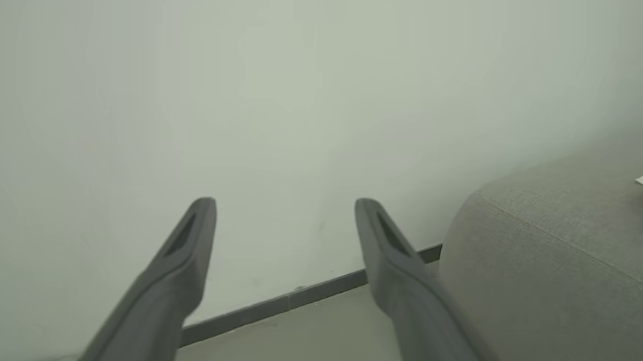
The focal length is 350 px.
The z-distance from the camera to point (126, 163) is 590 mm.
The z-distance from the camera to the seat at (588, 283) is 424 mm.
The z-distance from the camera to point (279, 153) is 694 mm.
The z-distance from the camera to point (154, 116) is 582 mm.
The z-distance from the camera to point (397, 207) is 858 mm.
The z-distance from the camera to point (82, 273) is 618 mm.
